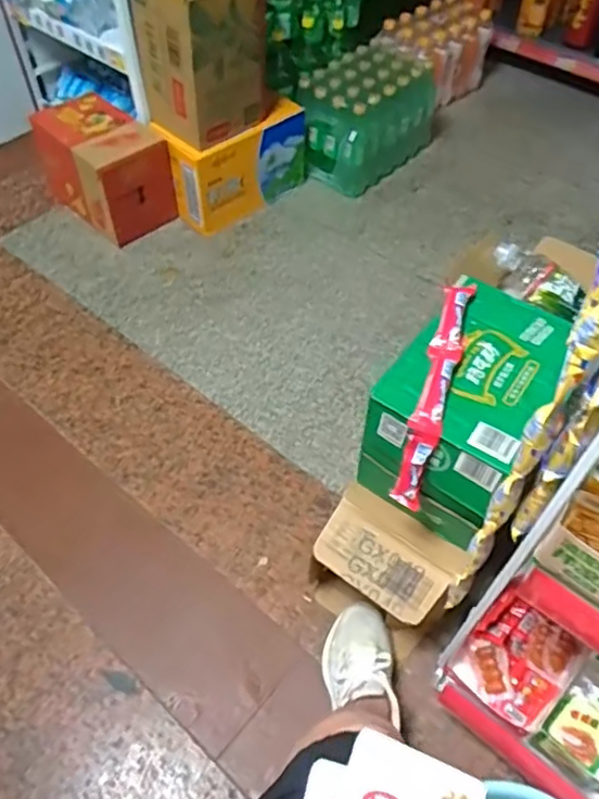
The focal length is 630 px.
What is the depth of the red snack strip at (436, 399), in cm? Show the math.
Edges: (461, 286), (403, 507)
Physical size ≈ 28.6 cm
Size in the image = √((461 − 403)² + (507 − 286)²) = 228 px
Distance from the camera = focal length × physical size ÷ size in the image = 630 × 28.6 ÷ 228 = 79.0 cm
